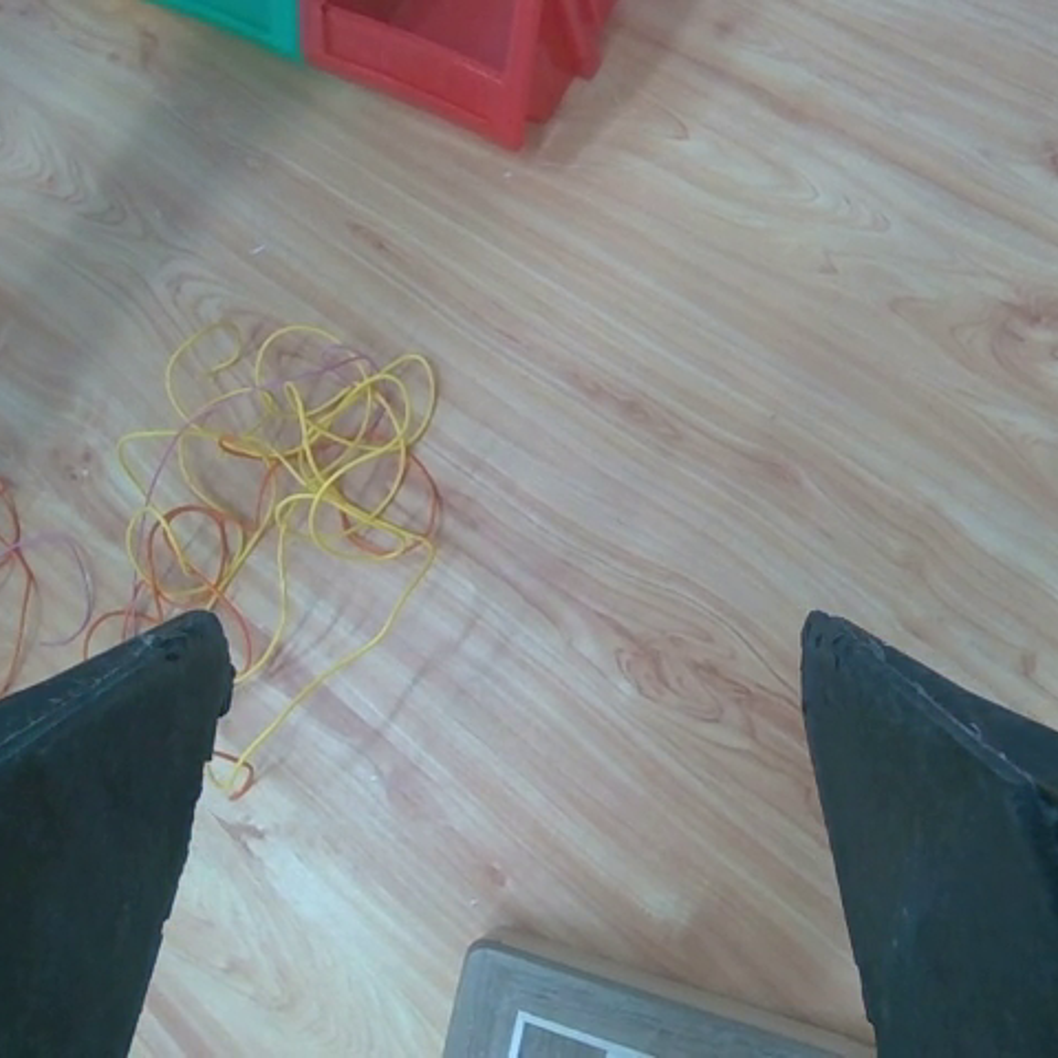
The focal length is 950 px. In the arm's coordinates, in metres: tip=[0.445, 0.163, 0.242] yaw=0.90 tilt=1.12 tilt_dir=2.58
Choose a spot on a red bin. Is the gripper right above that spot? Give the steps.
Red bin: at (457, 67)
Spot straight below the gripper: (660, 704)
Gap right in the picture ≈ -0.070 m
Gap up in the picture ≈ 0.257 m
Picture right, in the arm's axes = (cos(yaw), sin(yaw)) = (cos(0.90), sin(0.90)) = (0.622, 0.783)
Picture up, in the arm's axes = (-sin(yaw), cos(yaw)) = (-0.783, 0.622)
Move = gap right · picture right + gap up · picture up = -0.070 · (0.622, 0.783) + 0.257 · (-0.783, 0.622) = (-0.245, 0.105) m
Target = tip + move = (0.445, 0.163) + (-0.245, 0.105) = (0.200, 0.268) m
Length of the move = √((-0.245)² + 0.105²) = 0.267 m
Lined up (within 0.02 m)? 0.267 ≥ 0.02, so no
